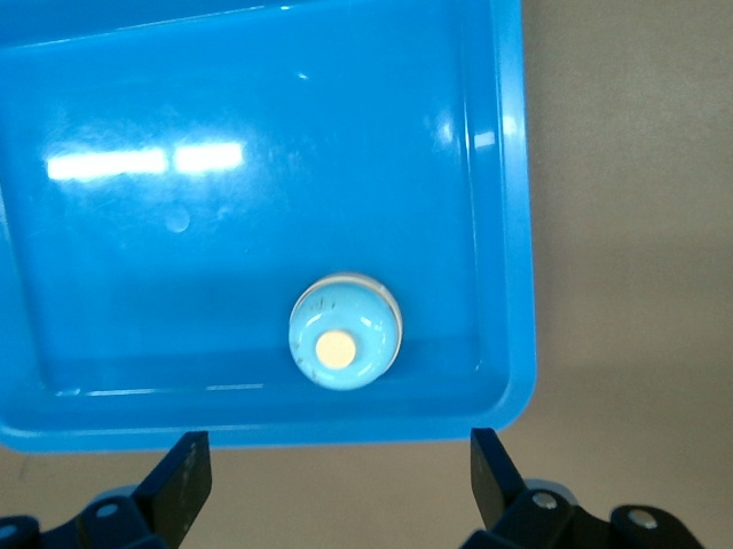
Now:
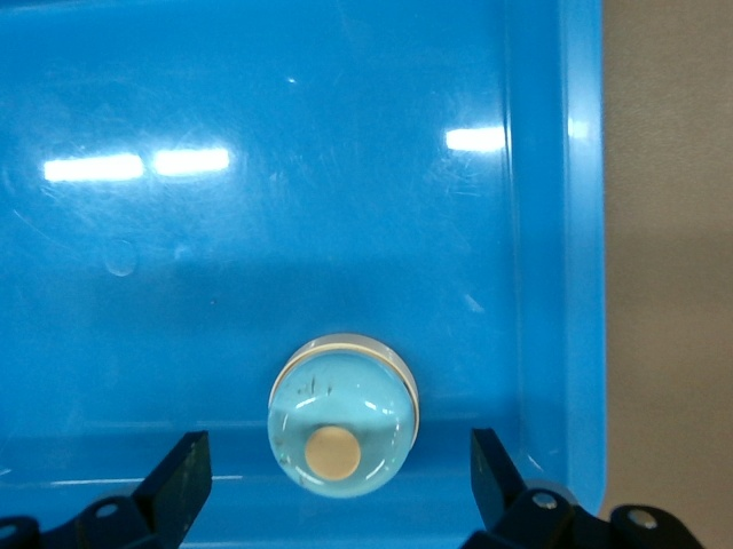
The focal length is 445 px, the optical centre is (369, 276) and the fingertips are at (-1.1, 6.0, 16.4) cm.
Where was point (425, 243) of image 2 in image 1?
[406, 204]
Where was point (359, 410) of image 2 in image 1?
[355, 320]
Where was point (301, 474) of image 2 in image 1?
[313, 367]
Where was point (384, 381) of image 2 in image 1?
[374, 302]
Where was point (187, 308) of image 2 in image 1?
[228, 255]
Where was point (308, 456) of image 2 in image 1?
[318, 352]
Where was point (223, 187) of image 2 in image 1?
[253, 163]
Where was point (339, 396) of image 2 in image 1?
[341, 311]
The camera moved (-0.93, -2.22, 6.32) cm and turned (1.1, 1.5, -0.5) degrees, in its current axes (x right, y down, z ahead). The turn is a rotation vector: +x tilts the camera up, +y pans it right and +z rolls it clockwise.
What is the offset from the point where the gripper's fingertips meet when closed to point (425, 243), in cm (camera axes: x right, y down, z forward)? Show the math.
Match in image 1: (406, 204)
Lens distortion: small
With the camera's turn undone = (406, 204) rotated by (-1.1, -1.5, 0.5) degrees = (395, 213)
Disparity in x = 395 - 425 = -30 px
Pixels from centre = 395 - 369 = 26 px
Depth = (focal length * move right - pixels from centre * move ahead) / disparity = (445 * (-0.93) - 26 * 6.32) / (-30) = (-413.85 - 164.32) / (-30) = -578.17 / (-30) = 19.3 cm
Right of the camera = (x - centre x) * depth / focal length = (425 - 369) * 19.3 / 445 = 2.4 cm
Down from the camera = (y - centre y) * depth / focal length = (243 - 276) * 19.3 / 445 = -1.4 cm
From the fingertips = (right, down, depth) - fingertips = (2.4, -1.4, 19.3) - (-1.1, 6.0, 16.4) = (3.5, -7.4, 2.9) cm
Between the fingers? no
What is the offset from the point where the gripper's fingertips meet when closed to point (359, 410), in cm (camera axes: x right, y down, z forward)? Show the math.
Match in image 1: (355, 320)
Lens distortion: small
With the camera's turn undone = (355, 320) rotated by (-1.1, -1.5, 0.5) degrees = (343, 329)
Disparity in y = 329 - 410 = -81 px
Pixels from centre = 329 - 276 = 53 px
Depth = (focal length * move down - pixels from centre * move ahead) / disparity = (445 * (-2.22) - 53 * 6.32) / (-81) = (-987.9 - 334.96) / (-81) = -1322.86 / (-81) = 16.3 cm
Right of the camera = (x - centre x) * depth / focal length = (359 - 369) * 16.3 / 445 = -0.4 cm
Down from the camera = (y - centre y) * depth / focal length = (410 - 276) * 16.3 / 445 = 4.9 cm
From the fingertips = (right, down, depth) - fingertips = (-0.4, 4.9, 16.3) - (-1.1, 6.0, 16.4) = (0.7, -1.1, -0.1) cm
Between the fingers? maybe
